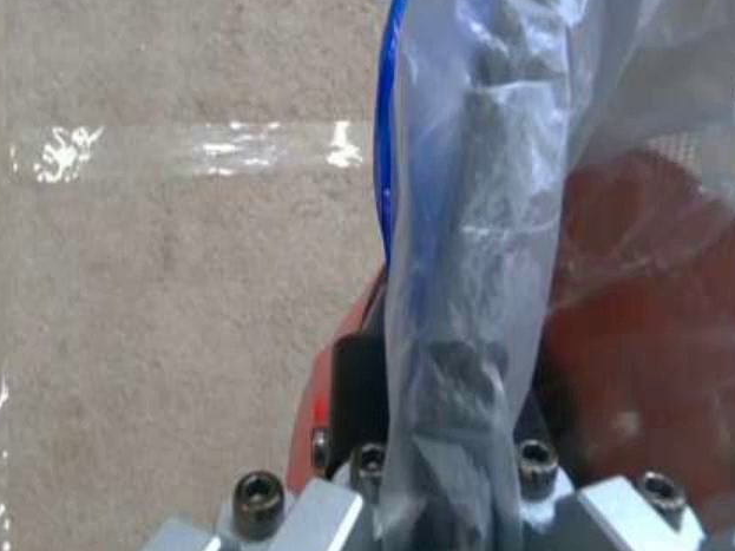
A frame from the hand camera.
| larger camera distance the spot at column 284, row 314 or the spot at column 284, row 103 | The spot at column 284, row 103 |
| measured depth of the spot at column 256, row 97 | 565 mm |
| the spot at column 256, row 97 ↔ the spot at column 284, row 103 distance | 27 mm |
